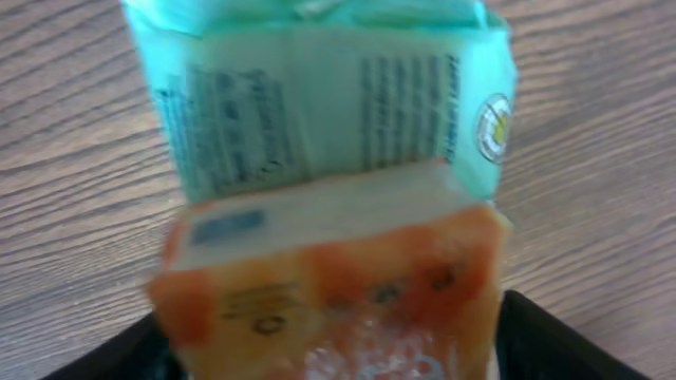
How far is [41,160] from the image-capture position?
6.46 inches

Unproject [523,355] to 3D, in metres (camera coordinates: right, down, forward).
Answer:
(0.041, 0.037, 0.076)

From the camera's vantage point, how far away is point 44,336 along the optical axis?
0.664ft

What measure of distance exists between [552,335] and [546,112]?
0.153 meters

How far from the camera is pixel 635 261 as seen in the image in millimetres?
230

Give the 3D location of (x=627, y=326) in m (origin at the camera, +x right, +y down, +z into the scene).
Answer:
(0.215, 0.101, 0.253)

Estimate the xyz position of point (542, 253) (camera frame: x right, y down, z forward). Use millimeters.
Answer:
(130, 40, 219)

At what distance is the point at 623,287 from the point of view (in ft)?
0.781

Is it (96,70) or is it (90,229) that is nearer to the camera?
(96,70)

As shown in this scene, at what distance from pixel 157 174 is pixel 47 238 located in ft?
0.233

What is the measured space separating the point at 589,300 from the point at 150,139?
0.973ft

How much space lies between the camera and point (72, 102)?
15.6 centimetres

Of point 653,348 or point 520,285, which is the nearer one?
point 520,285

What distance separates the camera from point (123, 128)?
16.3cm

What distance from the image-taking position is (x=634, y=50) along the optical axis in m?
0.175

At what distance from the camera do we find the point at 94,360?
63 millimetres

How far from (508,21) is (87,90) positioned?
0.200 meters

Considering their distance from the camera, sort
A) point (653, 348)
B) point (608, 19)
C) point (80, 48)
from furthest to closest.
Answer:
1. point (653, 348)
2. point (608, 19)
3. point (80, 48)

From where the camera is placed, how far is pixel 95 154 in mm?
166

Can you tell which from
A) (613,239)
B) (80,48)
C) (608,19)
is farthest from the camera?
(613,239)

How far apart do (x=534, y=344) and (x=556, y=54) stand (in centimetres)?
15.9

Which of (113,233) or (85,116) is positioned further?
(113,233)

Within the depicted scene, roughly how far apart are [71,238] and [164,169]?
6.5 centimetres
